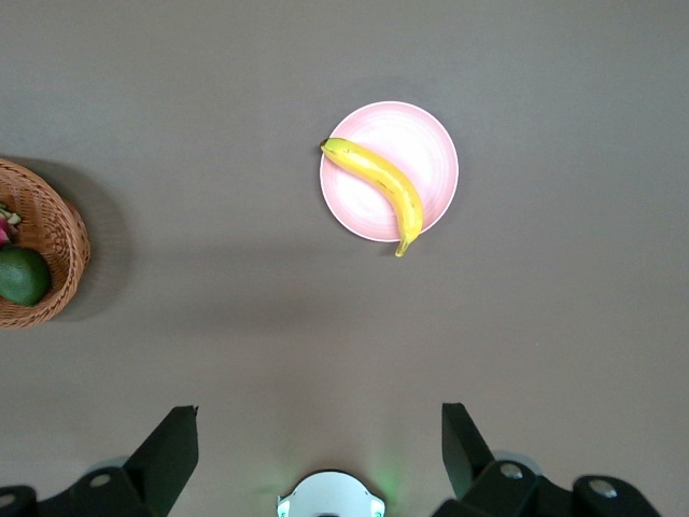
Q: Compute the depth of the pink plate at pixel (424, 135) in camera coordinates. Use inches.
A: The pink plate at pixel (424, 135) lies at roughly 23.4 in from the camera.
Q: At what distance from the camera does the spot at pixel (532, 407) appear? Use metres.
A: The depth of the spot at pixel (532, 407) is 0.692 m.
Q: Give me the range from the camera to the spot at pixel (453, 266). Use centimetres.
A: The spot at pixel (453, 266) appears at a camera distance of 64.2 cm.
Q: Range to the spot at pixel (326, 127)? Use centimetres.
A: Looking through the camera, the spot at pixel (326, 127) is about 60.1 cm away.
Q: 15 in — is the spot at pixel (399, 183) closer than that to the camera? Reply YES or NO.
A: NO
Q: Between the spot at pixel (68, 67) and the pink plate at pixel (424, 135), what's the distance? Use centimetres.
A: Taking depth into account, the spot at pixel (68, 67) and the pink plate at pixel (424, 135) are 51.6 cm apart.
